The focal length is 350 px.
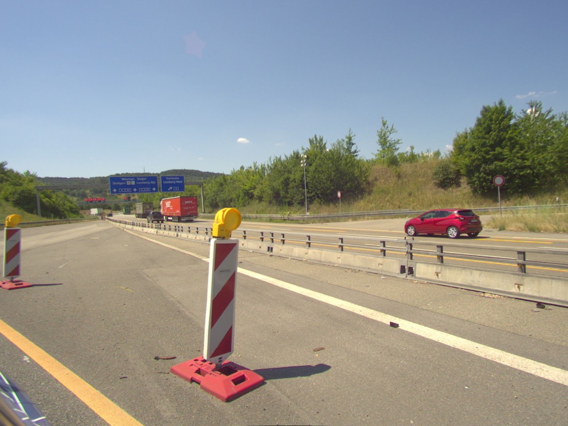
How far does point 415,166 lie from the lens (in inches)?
1845

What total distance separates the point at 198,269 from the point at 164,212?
57.0 metres

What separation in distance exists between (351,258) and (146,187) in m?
73.5

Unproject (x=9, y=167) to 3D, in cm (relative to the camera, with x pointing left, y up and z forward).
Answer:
(5828, 945, 7638)

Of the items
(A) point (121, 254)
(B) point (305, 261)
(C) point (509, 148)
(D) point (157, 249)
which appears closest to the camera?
(B) point (305, 261)

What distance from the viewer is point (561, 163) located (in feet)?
106

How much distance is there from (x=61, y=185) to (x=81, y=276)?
70.4 meters

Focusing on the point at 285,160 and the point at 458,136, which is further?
the point at 285,160

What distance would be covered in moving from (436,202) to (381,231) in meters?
15.6

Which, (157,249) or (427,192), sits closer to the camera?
(157,249)

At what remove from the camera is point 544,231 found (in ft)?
62.4

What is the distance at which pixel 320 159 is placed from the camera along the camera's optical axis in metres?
45.9

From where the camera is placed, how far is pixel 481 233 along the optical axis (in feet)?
51.3

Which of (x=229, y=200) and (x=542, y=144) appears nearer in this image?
(x=542, y=144)

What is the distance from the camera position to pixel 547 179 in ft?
107

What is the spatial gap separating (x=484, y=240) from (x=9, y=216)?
74921mm

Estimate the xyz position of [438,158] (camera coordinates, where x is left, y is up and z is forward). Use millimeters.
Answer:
(-21085, 7216, 47678)

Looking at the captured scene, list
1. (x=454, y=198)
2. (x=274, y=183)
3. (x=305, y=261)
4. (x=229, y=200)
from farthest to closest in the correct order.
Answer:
(x=229, y=200) > (x=274, y=183) > (x=454, y=198) > (x=305, y=261)

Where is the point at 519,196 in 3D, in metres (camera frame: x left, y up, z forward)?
(-23.09, 1.56, 34.28)

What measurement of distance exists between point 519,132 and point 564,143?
430 centimetres

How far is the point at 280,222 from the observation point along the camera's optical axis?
44.3 m

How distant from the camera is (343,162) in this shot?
44890mm

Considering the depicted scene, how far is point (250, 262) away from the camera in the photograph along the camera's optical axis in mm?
11723
